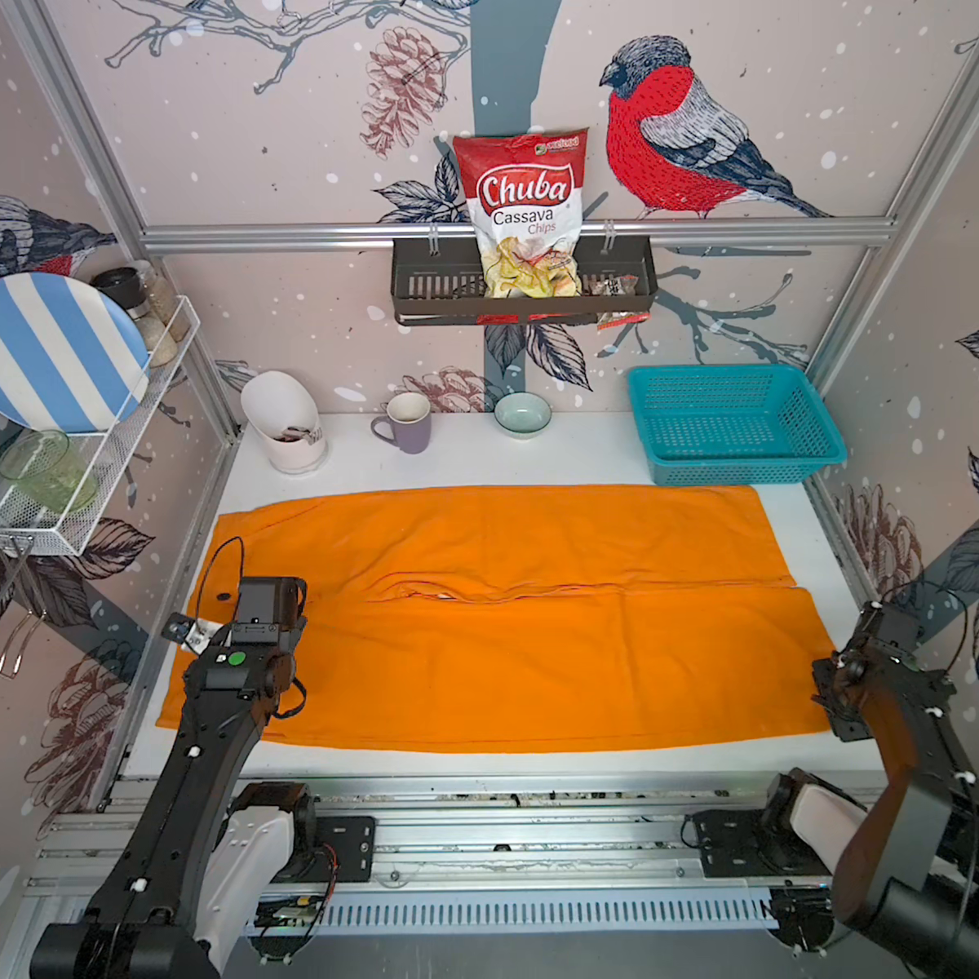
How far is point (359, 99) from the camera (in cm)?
83.3
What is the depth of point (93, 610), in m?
0.867
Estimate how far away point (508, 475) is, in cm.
116.1
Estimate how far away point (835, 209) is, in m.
0.949
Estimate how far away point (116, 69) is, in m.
0.785
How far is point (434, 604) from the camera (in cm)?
95.7
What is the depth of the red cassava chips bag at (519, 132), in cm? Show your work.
Actual size ≈ 18.2 cm
Opposite edges: (452, 136), (586, 129)
Size in pixels = sqrt((586 - 452)^2 + (136 - 129)^2) = 134 px
Focal length ≈ 590 px
Distance = focal length * actual size / size in pixels = 590 * 18.2 / 134 = 80.1 cm
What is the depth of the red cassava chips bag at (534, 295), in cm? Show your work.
Actual size ≈ 14.4 cm
Opposite edges: (486, 295), (582, 295)
Size in pixels = 582 - 486 = 96 px
Distance = focal length * actual size / size in pixels = 590 * 14.4 / 96 = 88.5 cm
